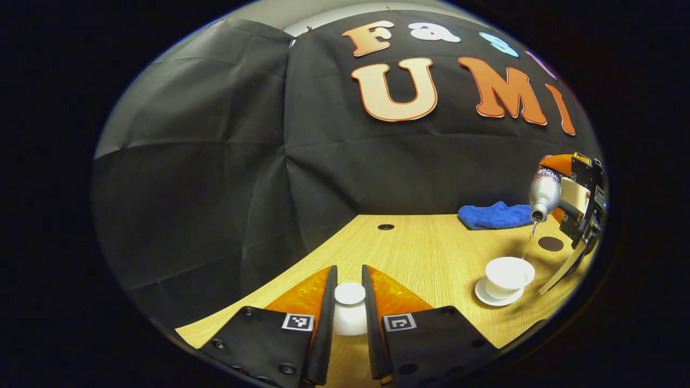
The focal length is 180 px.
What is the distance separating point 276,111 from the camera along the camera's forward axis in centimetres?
58.3

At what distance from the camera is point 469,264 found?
9.95 inches

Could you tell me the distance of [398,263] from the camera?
1.062 feet

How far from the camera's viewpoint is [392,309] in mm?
78

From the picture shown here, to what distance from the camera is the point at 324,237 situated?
2.501ft

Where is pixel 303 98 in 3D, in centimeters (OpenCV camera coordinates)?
(-18.0, -47.4, 61.0)

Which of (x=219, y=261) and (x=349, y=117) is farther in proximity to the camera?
(x=349, y=117)

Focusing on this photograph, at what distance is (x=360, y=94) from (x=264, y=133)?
407 mm

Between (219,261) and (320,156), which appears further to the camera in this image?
(320,156)

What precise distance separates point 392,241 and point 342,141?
455 mm

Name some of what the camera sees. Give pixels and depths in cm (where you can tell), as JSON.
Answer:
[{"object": "teacup lid", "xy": [350, 308]}, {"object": "table", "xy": [420, 248], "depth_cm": 37.8}, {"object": "blue cloth", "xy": [496, 215]}]

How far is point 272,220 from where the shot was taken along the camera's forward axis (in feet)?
1.968

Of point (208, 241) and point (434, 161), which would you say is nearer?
point (208, 241)

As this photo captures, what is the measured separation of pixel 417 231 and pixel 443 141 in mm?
358

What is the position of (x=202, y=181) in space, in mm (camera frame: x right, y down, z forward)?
(-389, -46, 347)

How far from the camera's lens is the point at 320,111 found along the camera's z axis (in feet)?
2.028

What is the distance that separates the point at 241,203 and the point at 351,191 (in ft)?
1.364

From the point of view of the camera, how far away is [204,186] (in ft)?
1.158
